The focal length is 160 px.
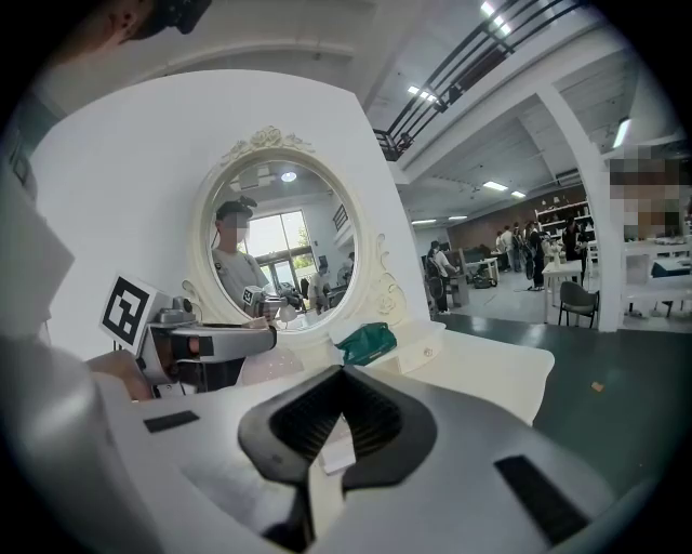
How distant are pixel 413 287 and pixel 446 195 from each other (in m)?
3.907

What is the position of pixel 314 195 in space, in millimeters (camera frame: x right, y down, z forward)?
(-106, -283, 496)

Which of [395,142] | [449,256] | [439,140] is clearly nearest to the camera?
[439,140]

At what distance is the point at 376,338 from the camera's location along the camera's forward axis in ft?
1.237

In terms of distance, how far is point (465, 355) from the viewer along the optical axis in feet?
1.254

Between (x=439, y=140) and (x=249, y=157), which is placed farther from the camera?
(x=439, y=140)

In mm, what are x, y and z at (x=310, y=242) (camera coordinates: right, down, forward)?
(-110, -120, 494)

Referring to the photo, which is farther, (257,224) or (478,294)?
(478,294)

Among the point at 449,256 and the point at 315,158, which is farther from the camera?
the point at 449,256

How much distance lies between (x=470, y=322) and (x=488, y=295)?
1.526m

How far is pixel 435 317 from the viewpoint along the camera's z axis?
2979 mm

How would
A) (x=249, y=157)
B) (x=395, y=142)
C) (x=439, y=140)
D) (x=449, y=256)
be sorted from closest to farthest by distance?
(x=249, y=157)
(x=439, y=140)
(x=395, y=142)
(x=449, y=256)

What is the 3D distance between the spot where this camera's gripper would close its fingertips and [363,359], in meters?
0.275

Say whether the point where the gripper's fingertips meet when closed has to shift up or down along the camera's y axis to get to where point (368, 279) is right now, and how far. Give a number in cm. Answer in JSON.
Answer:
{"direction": "up", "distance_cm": 5.8}

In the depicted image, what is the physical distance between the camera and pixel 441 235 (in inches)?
156.22

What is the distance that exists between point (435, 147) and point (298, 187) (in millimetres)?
2435

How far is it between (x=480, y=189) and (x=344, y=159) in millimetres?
4506

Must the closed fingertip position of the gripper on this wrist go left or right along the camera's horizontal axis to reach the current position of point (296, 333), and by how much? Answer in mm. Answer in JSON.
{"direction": "left", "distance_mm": 129}

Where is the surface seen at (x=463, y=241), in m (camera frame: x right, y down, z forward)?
(3.315, -1.122, 3.993)

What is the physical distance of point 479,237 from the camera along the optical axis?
12.807ft

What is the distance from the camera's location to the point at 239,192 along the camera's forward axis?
1.359 ft

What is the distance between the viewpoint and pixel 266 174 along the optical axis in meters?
0.442

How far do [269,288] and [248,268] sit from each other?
8.3 centimetres

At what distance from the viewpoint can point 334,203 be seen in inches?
20.01

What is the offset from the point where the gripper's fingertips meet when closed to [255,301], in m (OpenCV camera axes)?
(-0.242, 0.002, 0.309)

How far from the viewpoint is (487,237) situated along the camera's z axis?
12.240 feet

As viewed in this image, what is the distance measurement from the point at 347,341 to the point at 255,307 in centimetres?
26.4
